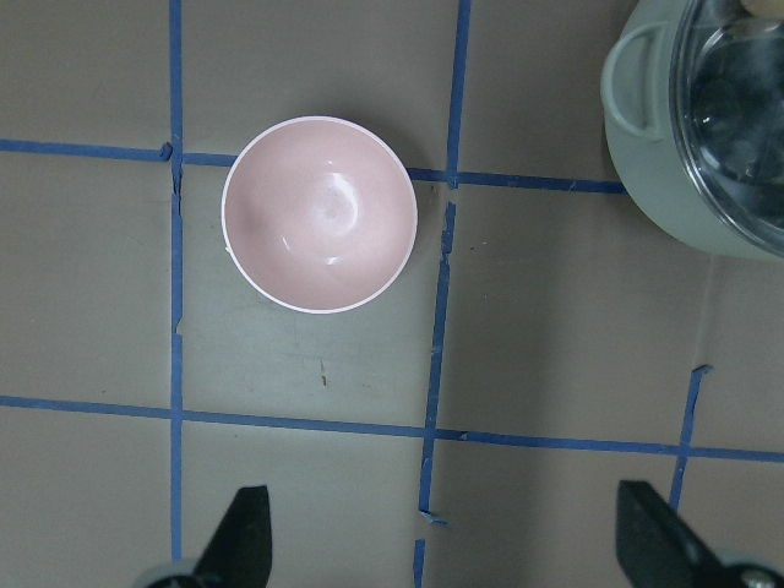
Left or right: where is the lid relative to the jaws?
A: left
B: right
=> B: right
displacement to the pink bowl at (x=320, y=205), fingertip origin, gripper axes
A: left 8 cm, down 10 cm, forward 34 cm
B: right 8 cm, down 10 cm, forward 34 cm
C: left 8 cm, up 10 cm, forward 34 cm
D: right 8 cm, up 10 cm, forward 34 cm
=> C: left 8 cm, up 10 cm, forward 34 cm
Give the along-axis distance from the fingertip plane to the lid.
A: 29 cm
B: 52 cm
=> A: 29 cm
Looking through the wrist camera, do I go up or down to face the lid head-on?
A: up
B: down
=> A: up
